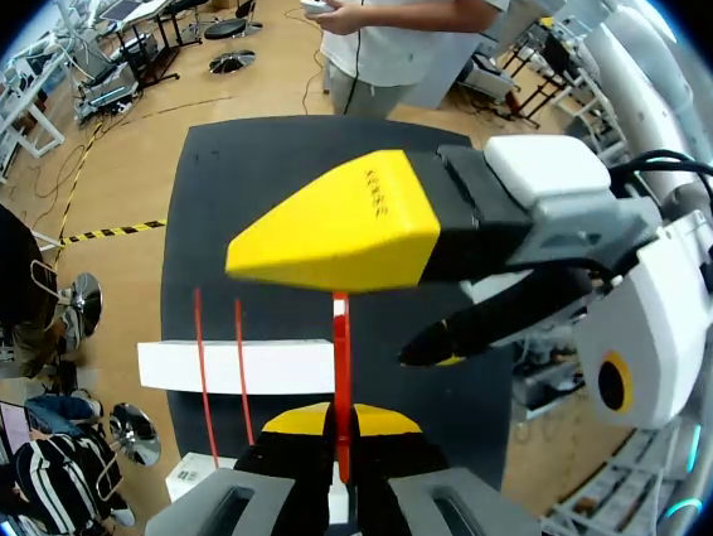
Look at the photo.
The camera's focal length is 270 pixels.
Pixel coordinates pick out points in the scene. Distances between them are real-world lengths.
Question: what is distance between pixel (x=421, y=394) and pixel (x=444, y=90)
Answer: Roughly 180.4 cm.

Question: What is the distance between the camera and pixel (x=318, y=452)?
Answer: Roughly 6.2 cm.

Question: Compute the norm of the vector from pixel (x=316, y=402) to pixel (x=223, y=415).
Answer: Roughly 16.5 cm.

